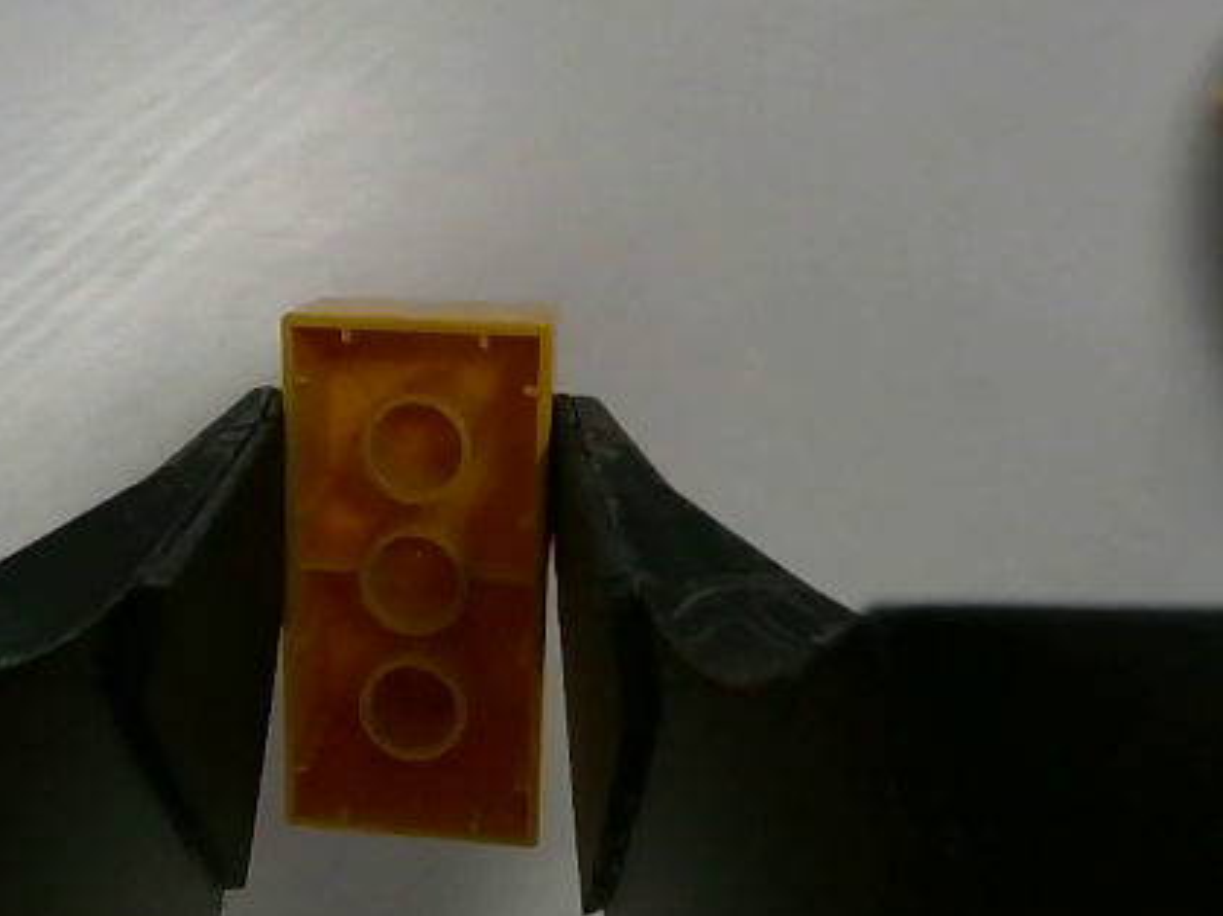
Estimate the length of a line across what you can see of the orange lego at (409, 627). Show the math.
Real span ≈ 6.3 cm
Edges: (404, 829), (419, 307)
Span in pixels = sqrt((419 - 404)^2 + (829 - 307)^2) = 522 px
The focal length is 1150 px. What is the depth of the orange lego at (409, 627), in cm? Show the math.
Depth = focal length * real span / span in pixels = 1150 * 6.3 / 522 = 13.9 cm
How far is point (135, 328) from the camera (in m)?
0.193
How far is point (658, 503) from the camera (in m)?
0.103
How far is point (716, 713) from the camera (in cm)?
5.1
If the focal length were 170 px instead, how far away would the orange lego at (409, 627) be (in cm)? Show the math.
Depth = focal length * real span / span in pixels = 170 * 6.3 / 522 = 2.1 cm
